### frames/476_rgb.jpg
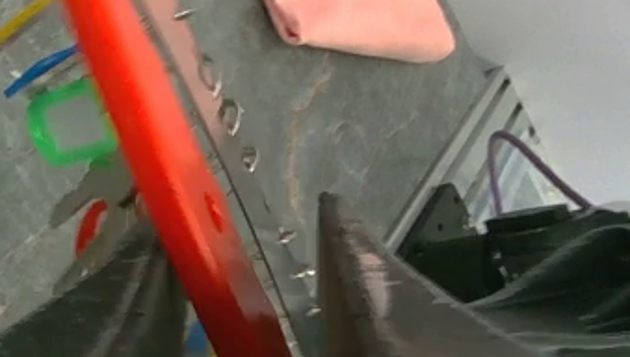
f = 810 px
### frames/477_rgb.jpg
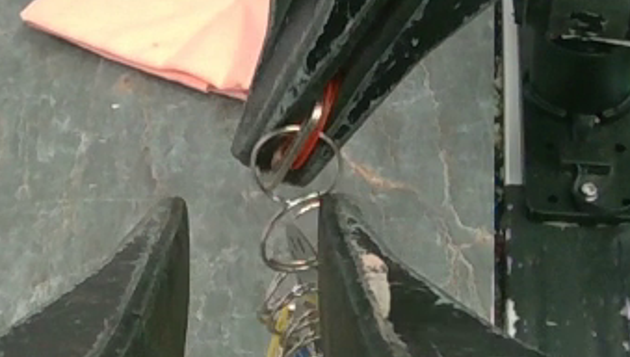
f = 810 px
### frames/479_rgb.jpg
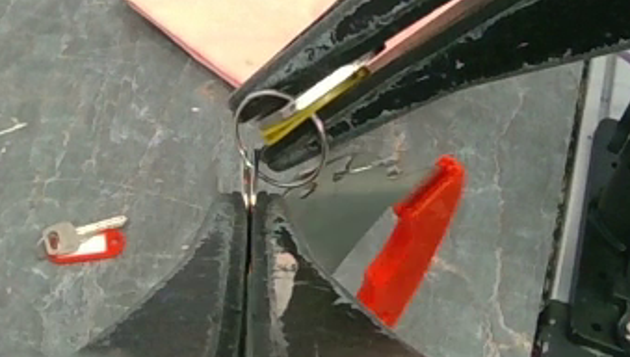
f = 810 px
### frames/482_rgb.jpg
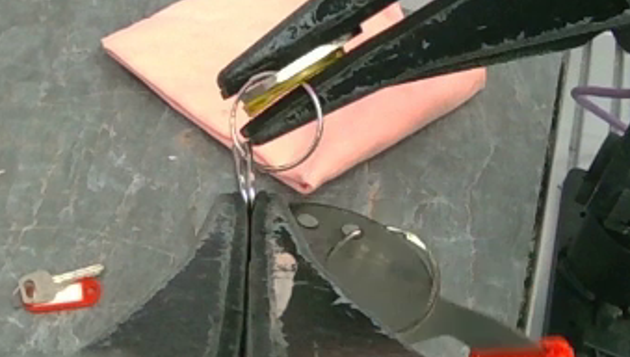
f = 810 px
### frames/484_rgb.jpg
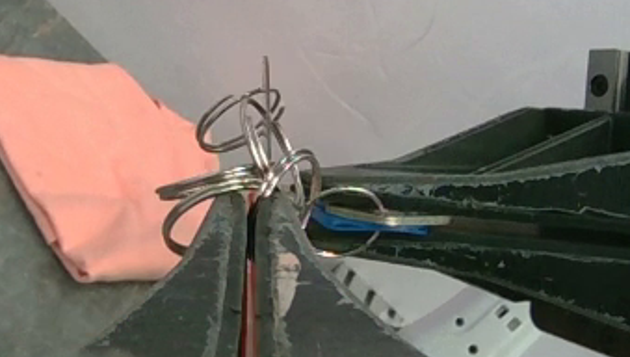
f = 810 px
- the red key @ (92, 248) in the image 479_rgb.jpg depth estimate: 0.498 meters
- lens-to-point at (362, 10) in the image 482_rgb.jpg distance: 0.137 meters
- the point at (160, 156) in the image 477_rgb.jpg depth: 0.538 meters
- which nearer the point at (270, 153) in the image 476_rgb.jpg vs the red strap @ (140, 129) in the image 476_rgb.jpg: the red strap @ (140, 129) in the image 476_rgb.jpg
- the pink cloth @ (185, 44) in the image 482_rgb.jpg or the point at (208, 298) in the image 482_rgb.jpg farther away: the pink cloth @ (185, 44) in the image 482_rgb.jpg
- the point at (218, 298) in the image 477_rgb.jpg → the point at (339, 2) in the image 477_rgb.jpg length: 0.349 meters
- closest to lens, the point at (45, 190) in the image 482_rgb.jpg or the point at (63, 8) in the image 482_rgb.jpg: the point at (45, 190) in the image 482_rgb.jpg
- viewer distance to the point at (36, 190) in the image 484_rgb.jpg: 0.594 meters
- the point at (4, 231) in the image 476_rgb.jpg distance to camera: 0.346 meters
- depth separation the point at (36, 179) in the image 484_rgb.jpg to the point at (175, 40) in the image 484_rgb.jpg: 0.236 meters
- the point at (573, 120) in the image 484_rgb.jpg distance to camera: 0.211 meters
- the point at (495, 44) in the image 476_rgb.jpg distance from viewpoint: 0.808 meters
